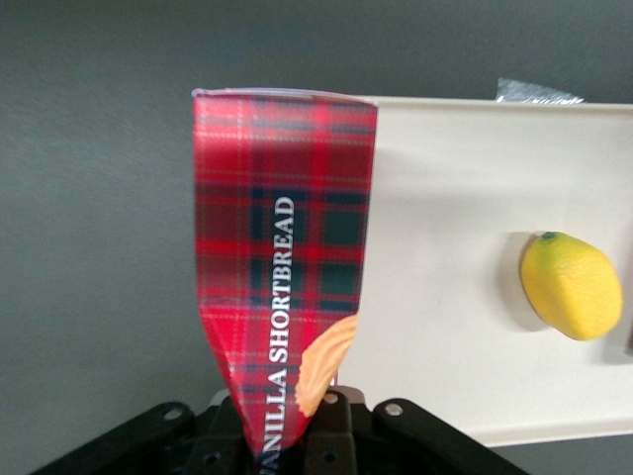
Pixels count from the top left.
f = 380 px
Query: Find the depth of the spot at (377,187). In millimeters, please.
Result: About 272 millimeters from the camera.
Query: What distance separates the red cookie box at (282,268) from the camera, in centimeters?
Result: 8.5 centimeters from the camera.
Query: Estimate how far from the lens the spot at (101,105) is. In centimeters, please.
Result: 24.1 centimeters or so.
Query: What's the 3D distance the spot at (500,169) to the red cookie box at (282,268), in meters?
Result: It comes to 0.249 meters.
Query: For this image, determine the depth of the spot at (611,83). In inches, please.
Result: I'd estimate 11.0 inches.
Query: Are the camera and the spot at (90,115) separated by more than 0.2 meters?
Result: yes
